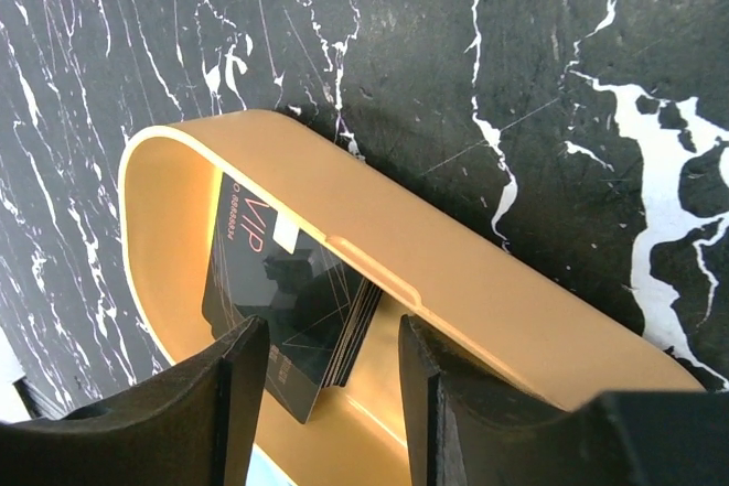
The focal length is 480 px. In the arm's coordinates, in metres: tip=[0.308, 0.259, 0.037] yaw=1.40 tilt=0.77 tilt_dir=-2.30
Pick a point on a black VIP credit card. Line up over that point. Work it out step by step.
Black VIP credit card: pixel (278, 278)
Going straight down, the gripper lands at: (330, 325)
Gap right in the picture ≈ -0.017 m
Gap up in the picture ≈ 0.013 m
Picture right, in the arm's axes = (cos(yaw), sin(yaw)) = (cos(1.40), sin(1.40)) = (0.170, 0.985)
Picture up, in the arm's axes = (-sin(yaw), cos(yaw)) = (-0.985, 0.170)
Move = gap right * picture right + gap up * picture up = -0.017 * (0.170, 0.985) + 0.013 * (-0.985, 0.170) = (-0.016, -0.015) m
Goal = tip + move = (0.308, 0.259) + (-0.016, -0.015) = (0.292, 0.244) m
Length of the move = sqrt((-0.016)^2 + (-0.015)^2) = 0.022 m
Already lined up (within 0.02 m)? 0.022 >= 0.02, so no
